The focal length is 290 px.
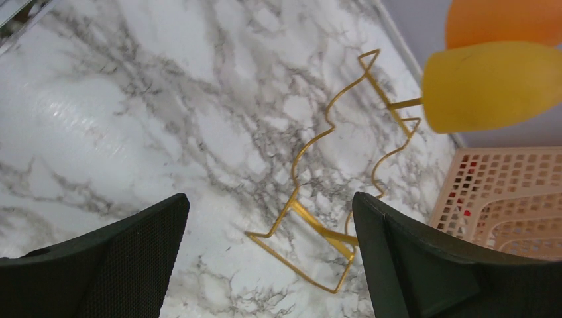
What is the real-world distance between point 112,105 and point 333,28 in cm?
33.8

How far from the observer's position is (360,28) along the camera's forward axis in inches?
19.22

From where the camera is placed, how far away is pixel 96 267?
0.075m

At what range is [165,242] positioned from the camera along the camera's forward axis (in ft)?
0.388

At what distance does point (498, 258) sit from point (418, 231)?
0.027 m

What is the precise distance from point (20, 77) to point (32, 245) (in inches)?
5.58

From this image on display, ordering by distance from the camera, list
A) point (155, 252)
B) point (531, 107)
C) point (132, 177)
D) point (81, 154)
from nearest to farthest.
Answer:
point (155, 252)
point (531, 107)
point (81, 154)
point (132, 177)

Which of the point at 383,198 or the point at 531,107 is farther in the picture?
the point at 383,198

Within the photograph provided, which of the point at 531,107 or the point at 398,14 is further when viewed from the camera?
the point at 398,14

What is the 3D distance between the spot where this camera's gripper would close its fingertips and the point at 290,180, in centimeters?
25.6

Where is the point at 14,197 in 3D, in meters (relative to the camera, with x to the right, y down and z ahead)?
(-0.223, 0.029, 0.236)

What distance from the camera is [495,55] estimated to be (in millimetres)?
247

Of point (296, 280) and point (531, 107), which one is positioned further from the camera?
point (296, 280)

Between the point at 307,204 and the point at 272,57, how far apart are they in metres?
0.212

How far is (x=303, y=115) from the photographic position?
1.363 ft

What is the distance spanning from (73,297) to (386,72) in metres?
0.562

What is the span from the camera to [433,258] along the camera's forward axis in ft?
0.234

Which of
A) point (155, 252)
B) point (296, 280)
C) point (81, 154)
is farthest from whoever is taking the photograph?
point (296, 280)

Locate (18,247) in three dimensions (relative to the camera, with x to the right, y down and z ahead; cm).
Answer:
(-22.2, 7.1, 23.8)

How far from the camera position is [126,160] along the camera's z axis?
283 mm

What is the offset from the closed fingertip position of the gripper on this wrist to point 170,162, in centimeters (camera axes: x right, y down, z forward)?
(-11.5, -1.9, 15.9)

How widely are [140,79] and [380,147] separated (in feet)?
1.324

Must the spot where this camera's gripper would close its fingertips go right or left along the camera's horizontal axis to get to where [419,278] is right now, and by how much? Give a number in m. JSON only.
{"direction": "right", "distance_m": 0.045}

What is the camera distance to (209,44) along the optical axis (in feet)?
1.085

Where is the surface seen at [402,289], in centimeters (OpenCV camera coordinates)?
(3.8, 4.0, 9.0)

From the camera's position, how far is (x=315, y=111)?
1.409 ft

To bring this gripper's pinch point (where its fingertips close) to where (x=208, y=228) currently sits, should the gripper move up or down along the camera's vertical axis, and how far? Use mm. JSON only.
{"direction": "down", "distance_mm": 59}
